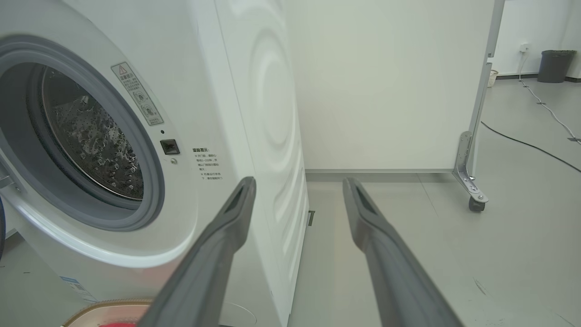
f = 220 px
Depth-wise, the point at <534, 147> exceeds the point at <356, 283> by 48.3 centimeters.
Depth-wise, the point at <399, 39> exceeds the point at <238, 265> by 32.2 centimeters.
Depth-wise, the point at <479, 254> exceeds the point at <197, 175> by 33.6 centimeters.
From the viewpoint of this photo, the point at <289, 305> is 54.7 centimeters away.
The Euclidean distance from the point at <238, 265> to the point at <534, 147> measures 159.6 centimeters.
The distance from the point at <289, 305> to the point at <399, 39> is 86.7 centimeters.
